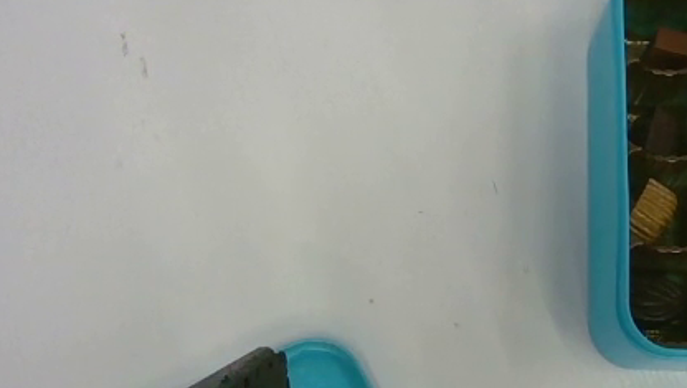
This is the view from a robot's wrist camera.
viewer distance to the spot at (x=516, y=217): 14 inches
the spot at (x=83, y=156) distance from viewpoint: 15 inches
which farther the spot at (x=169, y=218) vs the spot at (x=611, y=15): The spot at (x=169, y=218)
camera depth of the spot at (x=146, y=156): 15 inches
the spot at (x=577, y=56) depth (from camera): 14 inches
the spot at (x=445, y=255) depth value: 13 inches
